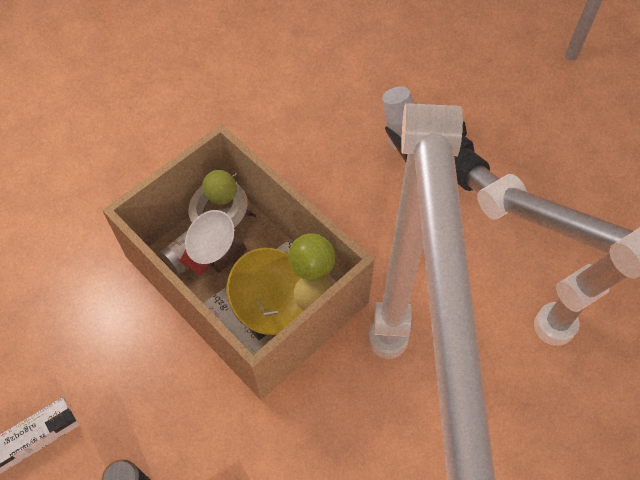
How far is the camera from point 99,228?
4.555 ft

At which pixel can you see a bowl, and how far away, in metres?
(266, 286), 1.273 metres

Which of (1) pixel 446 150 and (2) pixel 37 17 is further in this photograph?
(2) pixel 37 17

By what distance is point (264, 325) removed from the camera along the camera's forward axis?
4.076 ft

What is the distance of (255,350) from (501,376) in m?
0.42

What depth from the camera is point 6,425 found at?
1.21 meters

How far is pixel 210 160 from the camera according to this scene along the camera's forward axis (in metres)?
1.32

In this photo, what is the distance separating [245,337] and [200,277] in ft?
0.52

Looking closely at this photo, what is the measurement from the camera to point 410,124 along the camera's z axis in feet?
2.41

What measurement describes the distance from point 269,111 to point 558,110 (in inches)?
23.89

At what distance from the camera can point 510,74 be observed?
157.0cm

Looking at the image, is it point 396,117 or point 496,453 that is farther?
point 396,117

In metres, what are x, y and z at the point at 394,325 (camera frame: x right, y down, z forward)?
(0.119, 0.137, 1.161)

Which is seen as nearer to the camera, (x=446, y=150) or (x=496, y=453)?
(x=446, y=150)

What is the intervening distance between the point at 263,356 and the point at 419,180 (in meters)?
0.46

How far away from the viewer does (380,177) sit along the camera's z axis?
1.44 metres

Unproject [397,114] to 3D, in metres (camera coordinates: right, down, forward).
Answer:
(0.146, -0.237, 1.366)

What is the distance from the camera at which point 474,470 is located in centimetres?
59.9
